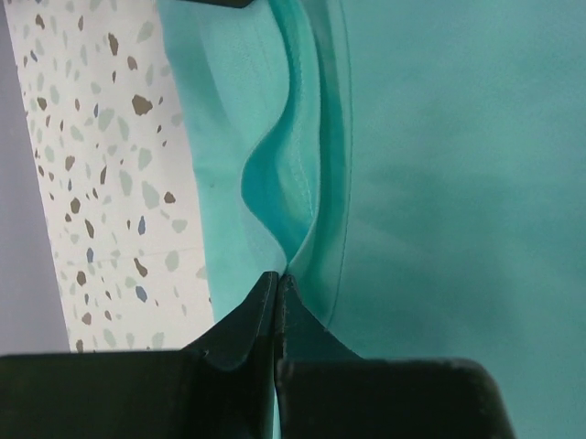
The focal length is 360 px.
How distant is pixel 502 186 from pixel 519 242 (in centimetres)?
2.3

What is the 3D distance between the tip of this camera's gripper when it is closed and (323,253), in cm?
3.1

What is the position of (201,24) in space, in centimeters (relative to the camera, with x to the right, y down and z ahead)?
(-5.3, -10.9, 19.3)

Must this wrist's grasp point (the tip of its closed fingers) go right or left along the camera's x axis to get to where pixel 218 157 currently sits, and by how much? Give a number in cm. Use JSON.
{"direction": "left", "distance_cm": 4.0}

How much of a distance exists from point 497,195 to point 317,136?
79 millimetres

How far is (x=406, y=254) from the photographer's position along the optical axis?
0.16m

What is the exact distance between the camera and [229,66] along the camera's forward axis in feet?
0.61

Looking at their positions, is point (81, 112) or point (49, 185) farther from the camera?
point (49, 185)

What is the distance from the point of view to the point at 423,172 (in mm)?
149

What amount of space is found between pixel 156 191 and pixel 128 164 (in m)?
0.04

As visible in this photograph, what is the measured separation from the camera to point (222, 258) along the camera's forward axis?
221 mm

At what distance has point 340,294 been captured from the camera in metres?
0.17

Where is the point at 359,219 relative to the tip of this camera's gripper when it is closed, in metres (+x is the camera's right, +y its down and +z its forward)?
(0.036, -0.026, 0.014)

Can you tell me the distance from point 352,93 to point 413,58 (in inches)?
1.10

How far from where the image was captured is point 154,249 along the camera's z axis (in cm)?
27.4

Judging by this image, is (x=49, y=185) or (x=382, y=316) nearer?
(x=382, y=316)

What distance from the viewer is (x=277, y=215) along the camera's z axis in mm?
175

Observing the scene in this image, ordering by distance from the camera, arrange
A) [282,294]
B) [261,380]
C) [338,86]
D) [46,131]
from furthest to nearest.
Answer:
[46,131], [338,86], [282,294], [261,380]

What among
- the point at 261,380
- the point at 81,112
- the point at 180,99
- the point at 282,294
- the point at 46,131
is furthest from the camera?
the point at 46,131

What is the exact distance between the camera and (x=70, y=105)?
1.050ft

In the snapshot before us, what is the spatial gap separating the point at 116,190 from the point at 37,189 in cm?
15.6

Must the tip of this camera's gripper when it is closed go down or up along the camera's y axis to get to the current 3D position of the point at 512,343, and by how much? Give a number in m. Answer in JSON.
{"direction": "down", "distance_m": 0.024}

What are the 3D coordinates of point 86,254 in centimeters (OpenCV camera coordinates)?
(-20.1, 3.1, 33.4)

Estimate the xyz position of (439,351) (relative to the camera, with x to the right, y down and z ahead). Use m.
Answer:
(0.061, 0.056, 0.154)

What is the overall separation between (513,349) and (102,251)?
0.32 metres

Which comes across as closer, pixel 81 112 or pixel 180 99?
pixel 180 99

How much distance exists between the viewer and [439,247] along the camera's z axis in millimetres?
149
